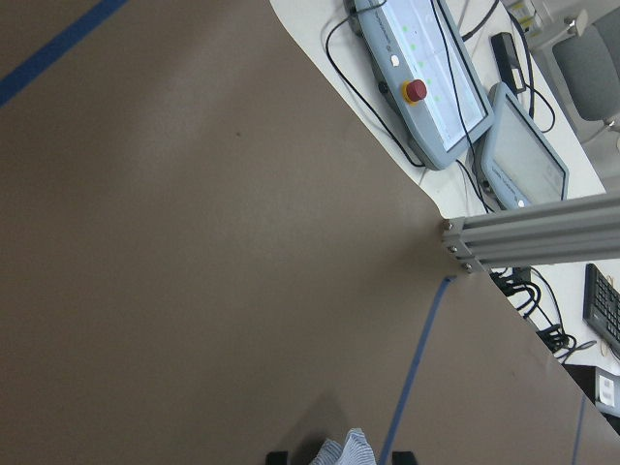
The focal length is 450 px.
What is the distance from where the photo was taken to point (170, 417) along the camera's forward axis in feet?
0.93

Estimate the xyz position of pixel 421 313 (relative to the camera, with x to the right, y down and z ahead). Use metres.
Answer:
(0.114, 0.081, 0.463)

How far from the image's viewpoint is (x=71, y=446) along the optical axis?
24.6 centimetres

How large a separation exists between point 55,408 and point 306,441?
18.1 centimetres

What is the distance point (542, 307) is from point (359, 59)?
1.964ft

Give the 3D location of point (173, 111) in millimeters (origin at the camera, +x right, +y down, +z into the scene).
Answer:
(-95, -86, 314)

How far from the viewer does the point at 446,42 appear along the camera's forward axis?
719 millimetres

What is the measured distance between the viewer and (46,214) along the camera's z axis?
0.25 m

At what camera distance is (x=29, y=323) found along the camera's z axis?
242 mm

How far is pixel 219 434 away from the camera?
30.1 cm

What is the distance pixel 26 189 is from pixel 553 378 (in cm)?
68.0

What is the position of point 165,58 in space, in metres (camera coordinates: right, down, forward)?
(-0.102, -0.124, 0.315)

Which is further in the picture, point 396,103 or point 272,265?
point 396,103

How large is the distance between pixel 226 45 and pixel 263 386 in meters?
0.26

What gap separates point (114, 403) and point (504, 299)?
48.1 centimetres

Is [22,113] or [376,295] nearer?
[22,113]

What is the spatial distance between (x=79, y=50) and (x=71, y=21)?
0.02 meters

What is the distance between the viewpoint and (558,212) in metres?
0.41

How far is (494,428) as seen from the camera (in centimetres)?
52.3

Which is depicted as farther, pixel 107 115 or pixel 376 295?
pixel 376 295

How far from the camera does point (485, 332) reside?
0.54 meters

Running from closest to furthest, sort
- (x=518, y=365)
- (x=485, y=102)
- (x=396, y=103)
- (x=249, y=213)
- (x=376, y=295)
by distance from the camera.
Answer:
(x=249, y=213) → (x=376, y=295) → (x=518, y=365) → (x=396, y=103) → (x=485, y=102)

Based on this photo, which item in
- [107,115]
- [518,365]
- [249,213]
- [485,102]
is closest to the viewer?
[107,115]
